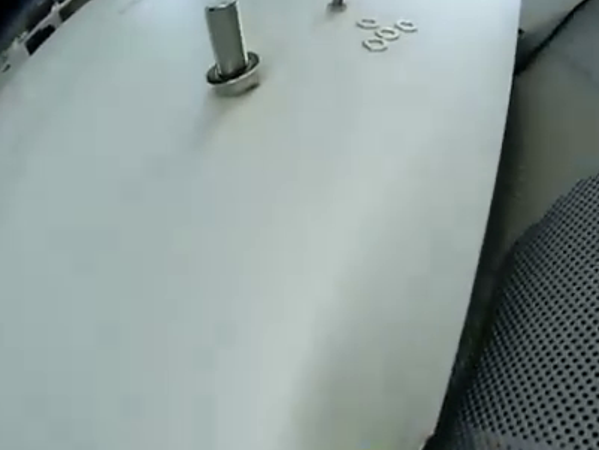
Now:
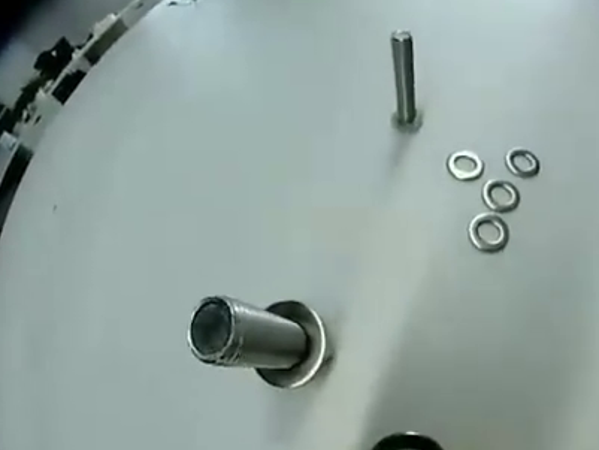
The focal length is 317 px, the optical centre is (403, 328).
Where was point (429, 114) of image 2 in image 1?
[353, 4]
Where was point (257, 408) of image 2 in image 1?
[191, 118]
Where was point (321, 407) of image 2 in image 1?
[241, 108]
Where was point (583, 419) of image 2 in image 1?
[444, 129]
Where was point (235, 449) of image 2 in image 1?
[159, 148]
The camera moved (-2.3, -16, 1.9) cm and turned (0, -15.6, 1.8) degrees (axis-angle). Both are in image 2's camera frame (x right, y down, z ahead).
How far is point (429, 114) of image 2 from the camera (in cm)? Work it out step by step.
In image 1: (353, 4)
Lens distortion: too large to triangulate
Depth by eye ≈ 15.1 cm
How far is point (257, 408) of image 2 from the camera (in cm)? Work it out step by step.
In image 1: (191, 118)
Lens distortion: too large to triangulate
Depth by eye ≈ 13.6 cm
